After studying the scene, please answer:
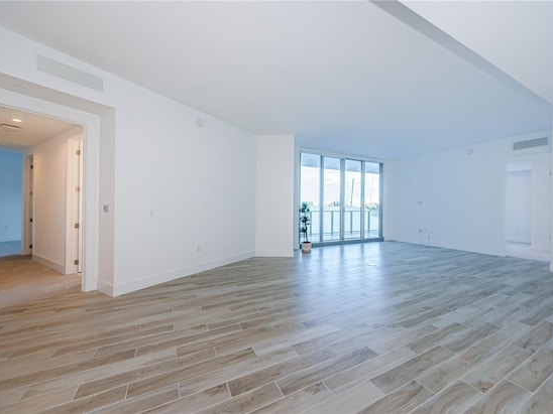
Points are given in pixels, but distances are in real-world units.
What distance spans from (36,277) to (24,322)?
222 cm

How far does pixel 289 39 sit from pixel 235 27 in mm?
536

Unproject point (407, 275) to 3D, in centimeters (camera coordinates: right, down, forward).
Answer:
(238, 125, 443)

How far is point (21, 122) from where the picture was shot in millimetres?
4505

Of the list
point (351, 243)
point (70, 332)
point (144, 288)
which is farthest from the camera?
point (351, 243)

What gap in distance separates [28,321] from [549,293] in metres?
6.62

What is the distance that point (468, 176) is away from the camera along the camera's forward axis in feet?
22.3

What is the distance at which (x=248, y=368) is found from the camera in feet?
6.33

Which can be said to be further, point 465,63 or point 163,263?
point 163,263

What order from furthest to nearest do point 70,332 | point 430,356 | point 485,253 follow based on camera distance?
point 485,253, point 70,332, point 430,356

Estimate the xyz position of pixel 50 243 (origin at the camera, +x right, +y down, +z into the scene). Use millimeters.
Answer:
(-4537, 735, 5272)

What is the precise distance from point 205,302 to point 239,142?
3.59 metres

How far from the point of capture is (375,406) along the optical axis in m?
1.53

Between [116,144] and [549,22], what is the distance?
178 inches

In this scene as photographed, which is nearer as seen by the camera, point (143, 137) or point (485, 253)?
point (143, 137)

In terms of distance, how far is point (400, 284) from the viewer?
12.8ft

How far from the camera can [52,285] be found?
404 cm

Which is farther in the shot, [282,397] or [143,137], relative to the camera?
[143,137]

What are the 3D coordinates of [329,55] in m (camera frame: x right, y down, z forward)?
(0.61, -1.71, 2.79)

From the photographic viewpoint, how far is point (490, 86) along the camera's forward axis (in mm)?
3346

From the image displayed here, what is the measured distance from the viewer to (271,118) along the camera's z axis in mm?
4919

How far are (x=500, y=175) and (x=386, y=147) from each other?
2.85 metres

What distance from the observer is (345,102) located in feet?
13.3
